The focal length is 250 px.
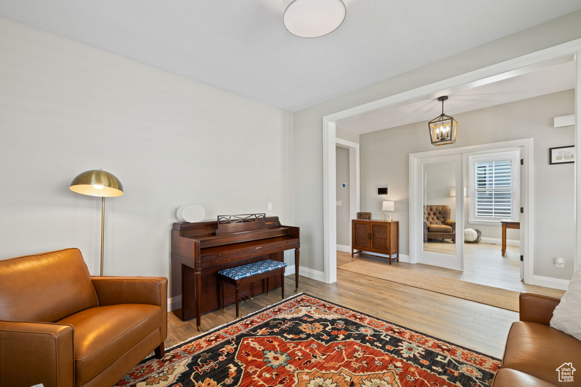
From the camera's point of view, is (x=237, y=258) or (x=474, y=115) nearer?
(x=237, y=258)

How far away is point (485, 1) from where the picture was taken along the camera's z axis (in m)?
1.93

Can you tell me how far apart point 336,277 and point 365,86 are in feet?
9.19

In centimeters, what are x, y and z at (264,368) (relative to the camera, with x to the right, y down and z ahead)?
(-19, 129, 187)

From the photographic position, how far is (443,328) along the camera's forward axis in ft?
7.93

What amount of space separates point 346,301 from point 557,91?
3.98 meters

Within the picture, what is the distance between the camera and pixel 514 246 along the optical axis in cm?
619

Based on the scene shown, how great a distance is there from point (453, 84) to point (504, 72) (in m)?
0.41

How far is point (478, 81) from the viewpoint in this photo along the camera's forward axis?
249cm

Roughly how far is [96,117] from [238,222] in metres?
1.80

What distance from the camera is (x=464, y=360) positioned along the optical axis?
6.32ft

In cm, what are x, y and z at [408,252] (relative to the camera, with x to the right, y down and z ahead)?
(229, 116, 495)

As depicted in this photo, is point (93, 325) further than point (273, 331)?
No

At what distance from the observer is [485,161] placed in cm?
636

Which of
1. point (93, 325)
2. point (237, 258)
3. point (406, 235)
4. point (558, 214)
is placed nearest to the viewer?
point (93, 325)

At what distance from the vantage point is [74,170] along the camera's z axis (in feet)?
7.71

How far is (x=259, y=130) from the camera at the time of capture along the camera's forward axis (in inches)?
152

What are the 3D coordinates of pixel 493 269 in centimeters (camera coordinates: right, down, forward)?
(346, 129, 432)

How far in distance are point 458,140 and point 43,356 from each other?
544 cm

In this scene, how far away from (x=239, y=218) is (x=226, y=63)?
1.82 metres

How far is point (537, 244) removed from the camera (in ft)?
11.6

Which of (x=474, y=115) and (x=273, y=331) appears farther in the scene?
(x=474, y=115)

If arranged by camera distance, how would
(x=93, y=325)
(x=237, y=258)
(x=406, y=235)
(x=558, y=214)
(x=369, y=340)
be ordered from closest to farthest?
(x=93, y=325)
(x=369, y=340)
(x=237, y=258)
(x=558, y=214)
(x=406, y=235)
